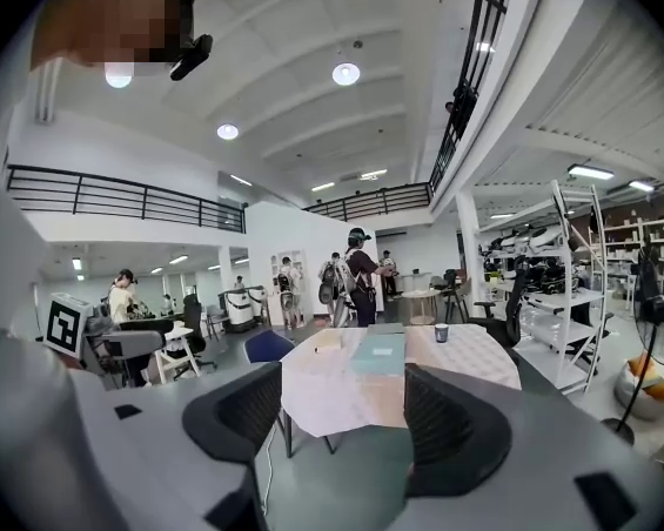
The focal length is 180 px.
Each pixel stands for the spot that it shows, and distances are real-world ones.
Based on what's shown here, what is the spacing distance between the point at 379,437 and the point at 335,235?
3995mm

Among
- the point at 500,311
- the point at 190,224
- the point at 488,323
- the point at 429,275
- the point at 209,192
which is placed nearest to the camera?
the point at 488,323

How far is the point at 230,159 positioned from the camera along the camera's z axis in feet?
17.04

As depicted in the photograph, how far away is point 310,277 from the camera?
15.172 feet

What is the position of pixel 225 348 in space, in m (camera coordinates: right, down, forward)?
(-2.122, 1.595, 2.990)

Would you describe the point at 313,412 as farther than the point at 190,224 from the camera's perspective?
No

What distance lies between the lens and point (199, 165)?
4.28 meters

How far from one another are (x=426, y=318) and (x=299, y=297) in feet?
9.42

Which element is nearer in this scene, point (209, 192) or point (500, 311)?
point (500, 311)

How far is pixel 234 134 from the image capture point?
3676 mm

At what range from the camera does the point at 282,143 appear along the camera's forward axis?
584.9 centimetres

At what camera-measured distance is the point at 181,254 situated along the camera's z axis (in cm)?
486.5

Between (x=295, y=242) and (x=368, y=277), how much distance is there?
3.07 meters

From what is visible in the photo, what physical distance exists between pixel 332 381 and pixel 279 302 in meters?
3.92

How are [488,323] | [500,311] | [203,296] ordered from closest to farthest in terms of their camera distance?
[488,323]
[500,311]
[203,296]

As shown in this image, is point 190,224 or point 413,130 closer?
point 190,224

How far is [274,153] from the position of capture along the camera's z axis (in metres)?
6.27

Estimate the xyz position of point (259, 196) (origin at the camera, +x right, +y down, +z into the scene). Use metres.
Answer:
(-3.428, -3.262, 7.858)

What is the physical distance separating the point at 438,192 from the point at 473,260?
1.85 m

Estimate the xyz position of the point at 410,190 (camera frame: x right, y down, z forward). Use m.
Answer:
(2.541, -2.470, 5.301)

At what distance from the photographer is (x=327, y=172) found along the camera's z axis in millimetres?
7970

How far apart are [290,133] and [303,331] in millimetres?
6344

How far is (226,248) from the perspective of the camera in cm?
475.0
